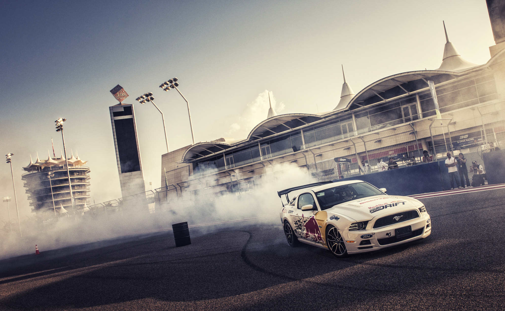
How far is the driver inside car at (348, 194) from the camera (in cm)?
677.7
